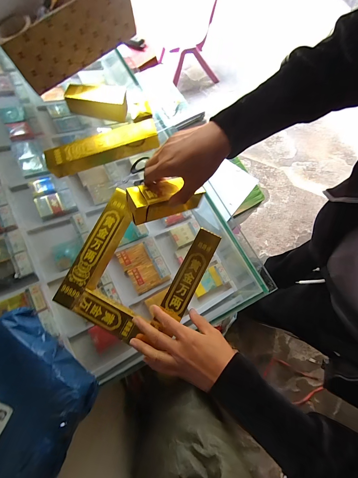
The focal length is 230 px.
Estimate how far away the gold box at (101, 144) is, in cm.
47.7
